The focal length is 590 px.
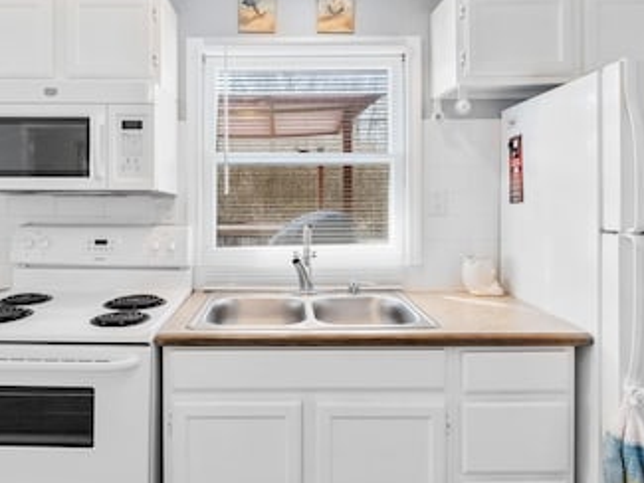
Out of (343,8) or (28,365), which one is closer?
(28,365)

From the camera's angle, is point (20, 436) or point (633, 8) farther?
point (633, 8)

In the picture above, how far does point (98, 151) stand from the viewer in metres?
2.11

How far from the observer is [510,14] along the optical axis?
237cm

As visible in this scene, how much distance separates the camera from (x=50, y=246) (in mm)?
2460

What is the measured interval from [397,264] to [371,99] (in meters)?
0.77

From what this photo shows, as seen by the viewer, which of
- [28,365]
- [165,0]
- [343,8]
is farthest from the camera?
[343,8]

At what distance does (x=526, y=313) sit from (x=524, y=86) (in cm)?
88

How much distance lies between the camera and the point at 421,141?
9.01 feet

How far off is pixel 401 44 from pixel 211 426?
181 centimetres

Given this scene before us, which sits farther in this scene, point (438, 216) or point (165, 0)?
point (438, 216)

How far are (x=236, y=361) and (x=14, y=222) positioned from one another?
4.41 ft

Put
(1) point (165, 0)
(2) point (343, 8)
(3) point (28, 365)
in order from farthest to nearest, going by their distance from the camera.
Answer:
1. (2) point (343, 8)
2. (1) point (165, 0)
3. (3) point (28, 365)

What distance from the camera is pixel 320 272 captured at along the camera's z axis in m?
2.73

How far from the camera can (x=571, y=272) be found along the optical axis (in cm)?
214

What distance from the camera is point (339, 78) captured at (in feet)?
9.06

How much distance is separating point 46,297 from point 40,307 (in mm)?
135

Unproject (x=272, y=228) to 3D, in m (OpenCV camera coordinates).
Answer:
(-0.24, -0.07, 2.77)

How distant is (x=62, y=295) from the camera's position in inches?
94.3

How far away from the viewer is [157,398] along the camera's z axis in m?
1.95

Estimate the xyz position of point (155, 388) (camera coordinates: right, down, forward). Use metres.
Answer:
(-0.55, 0.48, 1.93)

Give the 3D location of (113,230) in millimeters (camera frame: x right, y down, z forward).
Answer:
(-909, -47, 2493)

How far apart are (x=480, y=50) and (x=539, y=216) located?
26.7 inches
